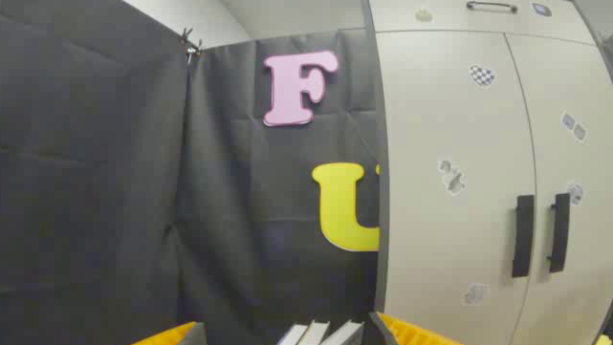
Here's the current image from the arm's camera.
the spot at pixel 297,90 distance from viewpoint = 1174 millimetres
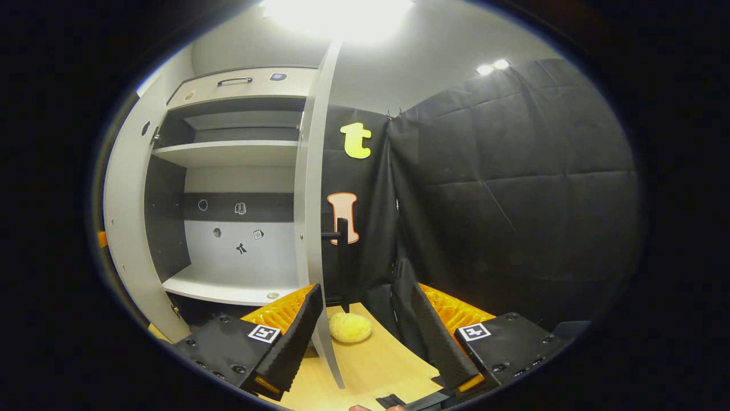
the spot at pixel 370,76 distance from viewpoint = 1149 millimetres
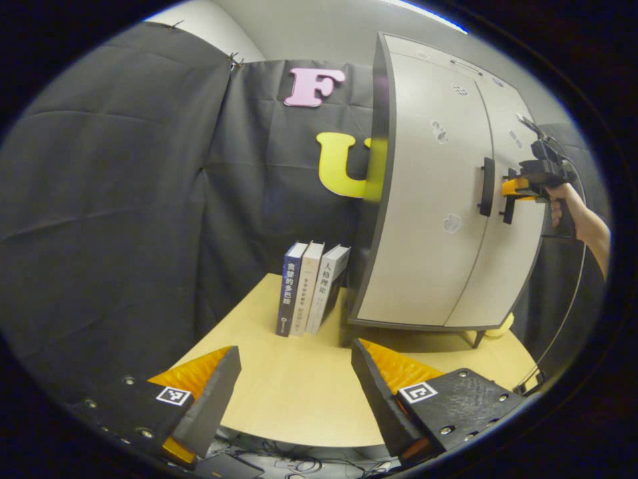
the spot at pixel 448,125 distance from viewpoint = 367 millimetres
